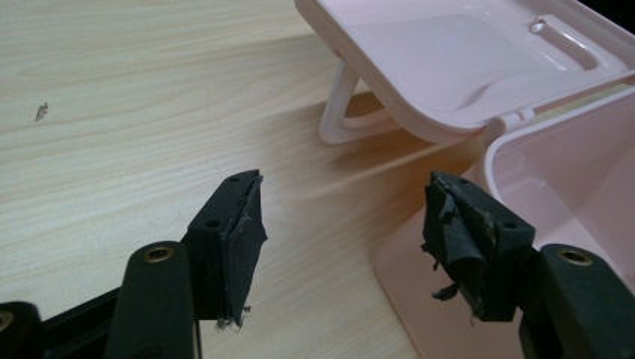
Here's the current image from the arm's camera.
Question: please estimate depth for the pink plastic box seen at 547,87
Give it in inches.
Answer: 7.4

